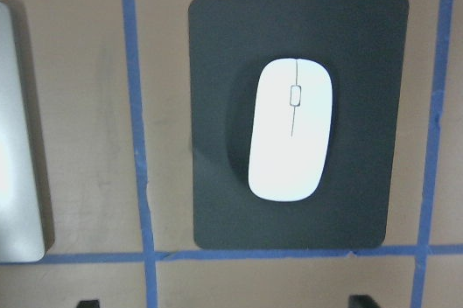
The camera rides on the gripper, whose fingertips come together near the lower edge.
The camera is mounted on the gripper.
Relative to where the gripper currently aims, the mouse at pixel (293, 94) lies 2.5 inches right and 3.5 inches up.
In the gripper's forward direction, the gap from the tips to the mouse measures 6.0 inches.
